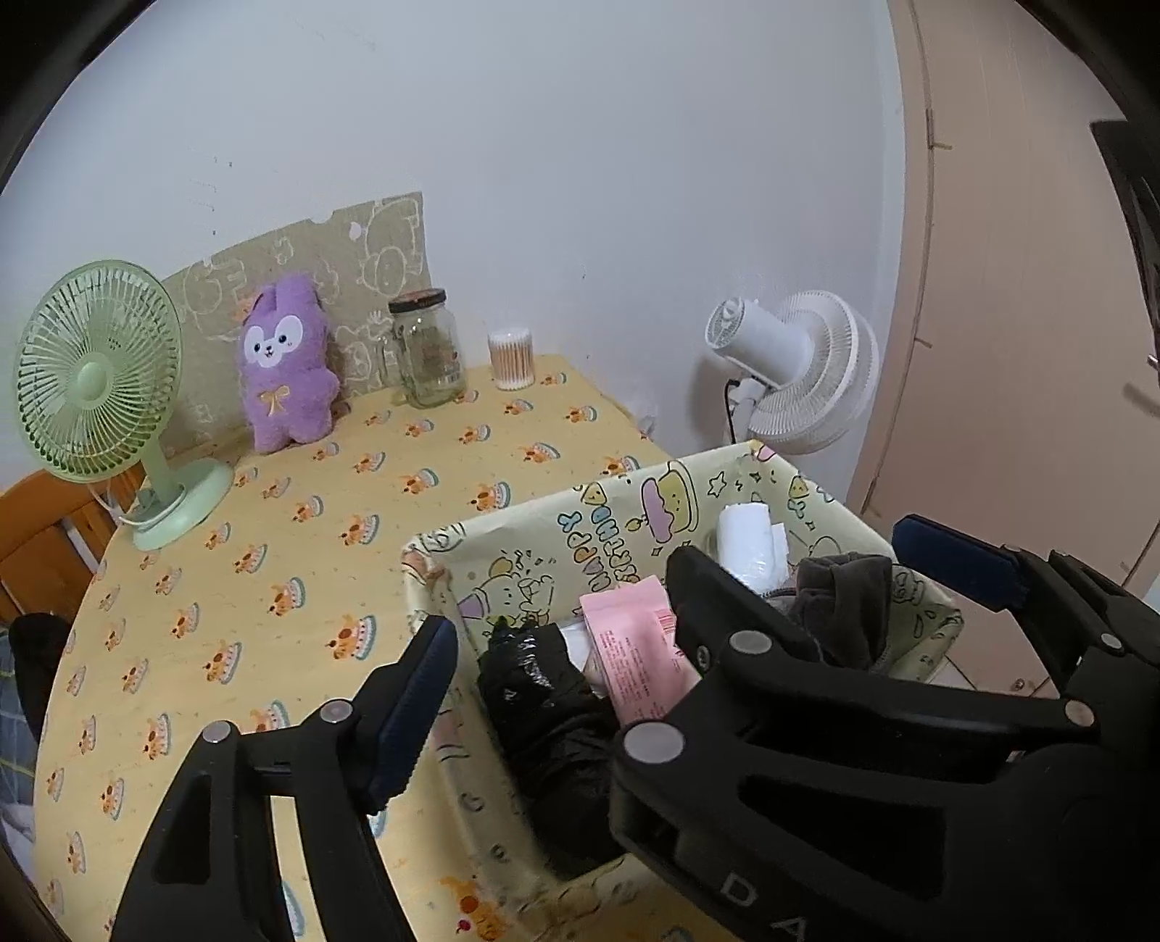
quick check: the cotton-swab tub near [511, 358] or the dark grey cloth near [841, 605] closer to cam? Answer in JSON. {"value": "dark grey cloth"}
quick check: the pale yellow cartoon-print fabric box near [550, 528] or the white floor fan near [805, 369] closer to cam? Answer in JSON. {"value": "pale yellow cartoon-print fabric box"}
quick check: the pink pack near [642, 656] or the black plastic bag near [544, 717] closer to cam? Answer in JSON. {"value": "black plastic bag"}
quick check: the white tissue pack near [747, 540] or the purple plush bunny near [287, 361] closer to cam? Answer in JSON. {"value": "white tissue pack"}
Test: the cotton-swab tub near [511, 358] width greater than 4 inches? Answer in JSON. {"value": false}
